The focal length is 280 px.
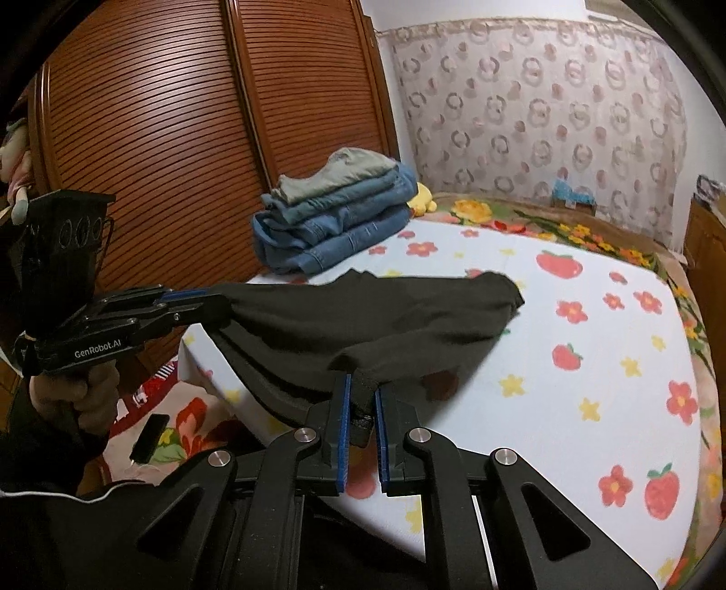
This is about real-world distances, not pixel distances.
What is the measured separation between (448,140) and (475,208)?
3.333 feet

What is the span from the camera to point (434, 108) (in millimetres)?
1673

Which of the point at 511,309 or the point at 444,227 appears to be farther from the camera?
the point at 444,227

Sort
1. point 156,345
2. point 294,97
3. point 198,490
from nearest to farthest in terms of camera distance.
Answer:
point 198,490, point 156,345, point 294,97

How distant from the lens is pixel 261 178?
2.648 feet

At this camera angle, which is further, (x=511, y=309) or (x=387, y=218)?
(x=387, y=218)

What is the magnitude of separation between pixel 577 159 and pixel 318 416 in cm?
211.4

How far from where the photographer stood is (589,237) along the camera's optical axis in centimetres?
86.9

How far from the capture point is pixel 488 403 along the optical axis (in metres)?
0.214

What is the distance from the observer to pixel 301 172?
903 mm

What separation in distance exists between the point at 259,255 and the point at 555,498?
0.470 metres

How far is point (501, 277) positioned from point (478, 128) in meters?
1.912

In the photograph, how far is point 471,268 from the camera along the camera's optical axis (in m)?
0.383

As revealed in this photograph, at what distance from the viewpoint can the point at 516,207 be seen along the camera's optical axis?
1162 mm

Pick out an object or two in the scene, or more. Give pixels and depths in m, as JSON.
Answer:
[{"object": "flowered bed", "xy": [590, 345], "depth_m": 0.229}]

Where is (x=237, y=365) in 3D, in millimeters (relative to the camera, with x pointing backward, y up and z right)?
(-164, -32, -72)

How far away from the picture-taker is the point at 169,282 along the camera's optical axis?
670 millimetres

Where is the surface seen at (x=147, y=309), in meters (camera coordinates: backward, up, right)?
(-0.137, 0.002, -0.123)
